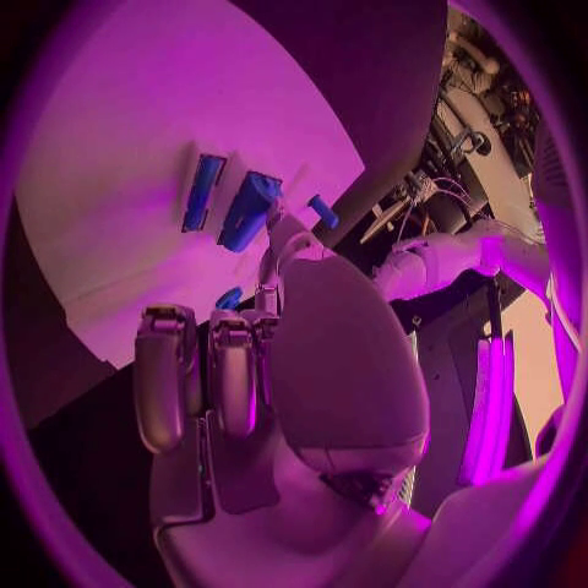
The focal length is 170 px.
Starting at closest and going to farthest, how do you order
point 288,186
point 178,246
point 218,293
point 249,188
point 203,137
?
point 203,137
point 249,188
point 178,246
point 288,186
point 218,293

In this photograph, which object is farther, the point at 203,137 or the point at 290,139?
the point at 290,139

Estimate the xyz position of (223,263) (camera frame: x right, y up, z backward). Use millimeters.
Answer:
(-93, 34, -220)

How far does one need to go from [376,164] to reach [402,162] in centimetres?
18.3

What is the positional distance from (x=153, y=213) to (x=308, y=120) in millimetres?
138

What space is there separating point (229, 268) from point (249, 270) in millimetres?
59

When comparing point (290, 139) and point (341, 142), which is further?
point (341, 142)

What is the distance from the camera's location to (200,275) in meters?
0.198

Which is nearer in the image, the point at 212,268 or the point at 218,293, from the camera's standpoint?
the point at 212,268

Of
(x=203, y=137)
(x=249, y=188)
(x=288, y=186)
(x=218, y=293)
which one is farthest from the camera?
(x=218, y=293)

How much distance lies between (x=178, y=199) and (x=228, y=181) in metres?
0.040

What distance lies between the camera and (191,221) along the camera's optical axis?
0.109 meters

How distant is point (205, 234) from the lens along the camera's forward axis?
0.486 feet

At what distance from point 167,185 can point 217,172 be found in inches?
1.41

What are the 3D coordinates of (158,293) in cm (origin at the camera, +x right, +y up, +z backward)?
(-15.3, 0.0, -15.7)

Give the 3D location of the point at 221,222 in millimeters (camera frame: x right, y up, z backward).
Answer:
(-59, 50, -131)

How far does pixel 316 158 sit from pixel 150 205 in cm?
16.7

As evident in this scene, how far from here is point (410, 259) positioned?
317mm

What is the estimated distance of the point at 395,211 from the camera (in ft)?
4.317

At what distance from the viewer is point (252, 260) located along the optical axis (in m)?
0.273

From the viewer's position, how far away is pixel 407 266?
1.024 feet

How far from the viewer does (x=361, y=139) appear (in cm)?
17.8

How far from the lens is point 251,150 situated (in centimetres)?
10.8
